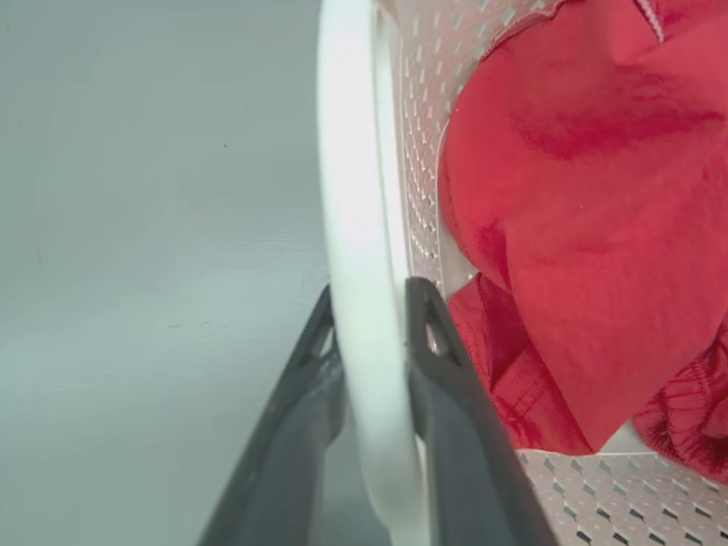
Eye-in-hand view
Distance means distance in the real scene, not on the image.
### How far apart, point to point, are point [152, 232] and point [689, 412]? Round it.
33 centimeters

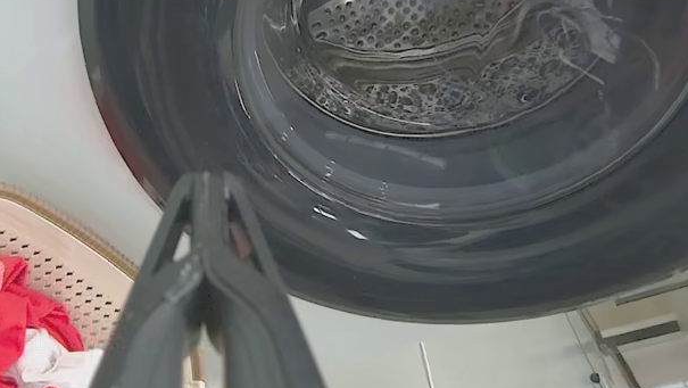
### How far apart, point to point, are point [257, 102] and point [61, 181]? Round it.
20 centimeters

